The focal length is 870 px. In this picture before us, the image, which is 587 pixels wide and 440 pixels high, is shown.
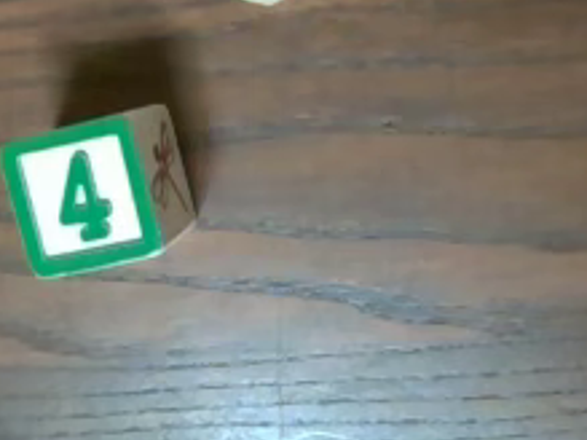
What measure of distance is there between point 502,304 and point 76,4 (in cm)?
12.2

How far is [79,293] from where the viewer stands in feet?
0.71

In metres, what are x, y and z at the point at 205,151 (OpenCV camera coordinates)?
(-0.021, -0.016, 0.207)

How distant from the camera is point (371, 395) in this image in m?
0.21

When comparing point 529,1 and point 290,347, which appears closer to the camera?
point 529,1

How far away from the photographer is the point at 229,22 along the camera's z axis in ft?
0.66

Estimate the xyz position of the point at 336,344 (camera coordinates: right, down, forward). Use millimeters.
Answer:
(10, 31, 211)

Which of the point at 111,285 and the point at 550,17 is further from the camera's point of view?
the point at 111,285

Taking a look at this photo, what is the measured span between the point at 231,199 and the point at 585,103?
0.08 metres

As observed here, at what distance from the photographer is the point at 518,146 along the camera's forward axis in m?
0.20

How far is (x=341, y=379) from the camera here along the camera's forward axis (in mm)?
213

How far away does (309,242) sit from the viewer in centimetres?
20.7

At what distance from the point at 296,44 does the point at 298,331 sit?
68 mm

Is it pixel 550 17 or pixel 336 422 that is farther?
pixel 336 422

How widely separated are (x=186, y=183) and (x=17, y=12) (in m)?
0.06

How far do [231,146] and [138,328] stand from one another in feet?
0.17

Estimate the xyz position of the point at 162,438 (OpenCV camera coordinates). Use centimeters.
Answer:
(-3.4, 5.7, 22.2)

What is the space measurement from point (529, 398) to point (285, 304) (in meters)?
0.06

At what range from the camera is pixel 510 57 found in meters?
0.19

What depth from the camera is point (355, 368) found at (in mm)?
212

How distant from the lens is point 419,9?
0.19 meters
